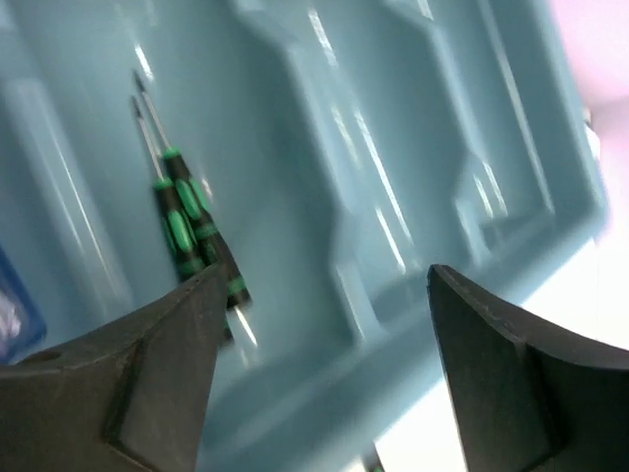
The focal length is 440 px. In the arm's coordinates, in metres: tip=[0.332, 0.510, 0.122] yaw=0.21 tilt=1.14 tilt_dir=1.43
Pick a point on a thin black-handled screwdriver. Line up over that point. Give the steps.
Thin black-handled screwdriver: pixel (213, 248)
Where the gripper would land: (200, 280)
Error right in the image ≈ 0.005 m
Error up in the image ≈ 0.017 m
Image right, in the arm's axes = (cos(yaw), sin(yaw)) = (cos(0.21), sin(0.21)) = (0.978, 0.208)
Image up, in the arm's axes = (-sin(yaw), cos(yaw)) = (-0.208, 0.978)
Move = error right · image right + error up · image up = 0.005 · (0.978, 0.208) + 0.017 · (-0.208, 0.978) = (0.001, 0.018) m
Target = tip + move = (0.332, 0.510) + (0.001, 0.018) = (0.333, 0.528) m
Distance to move = √(0.001² + 0.018²) = 0.018 m
Lined up to begin with (within 0.02 m)? 0.018 < 0.02, so yes
